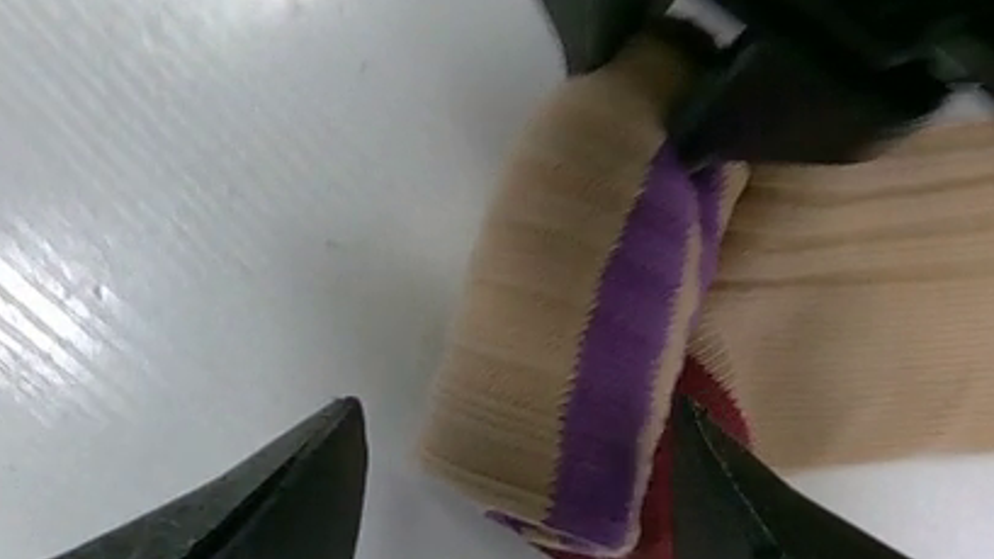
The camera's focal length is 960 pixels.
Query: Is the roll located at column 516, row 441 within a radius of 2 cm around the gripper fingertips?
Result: Yes
